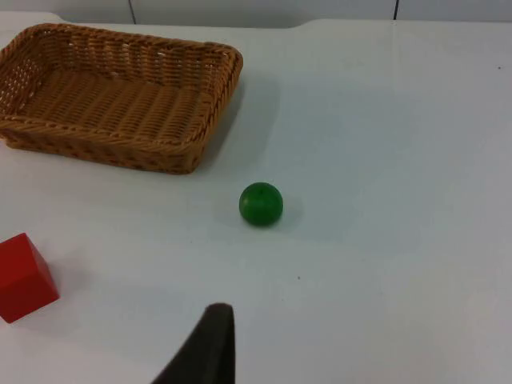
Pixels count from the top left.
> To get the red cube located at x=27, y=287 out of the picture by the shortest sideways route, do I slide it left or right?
Left
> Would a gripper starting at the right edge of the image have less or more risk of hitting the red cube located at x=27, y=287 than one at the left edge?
Less
